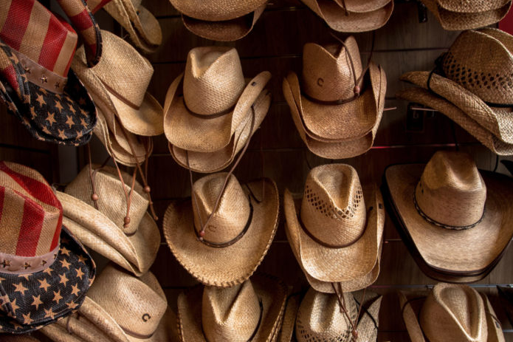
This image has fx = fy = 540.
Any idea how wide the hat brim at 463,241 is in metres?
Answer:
0.273 m
